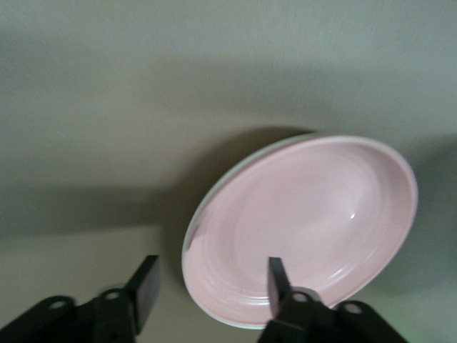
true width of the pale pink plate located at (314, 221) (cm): 19.7
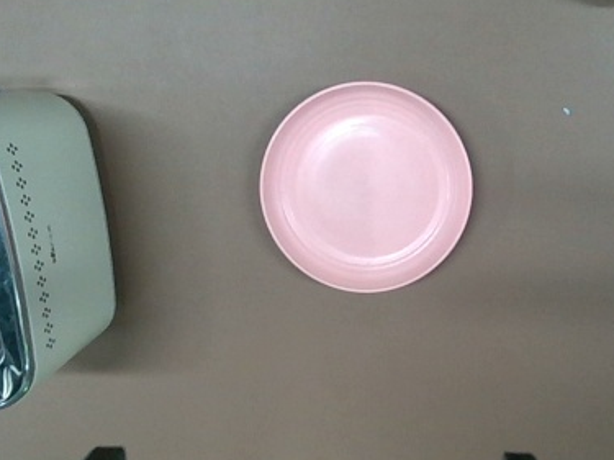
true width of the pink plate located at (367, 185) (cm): 20.3
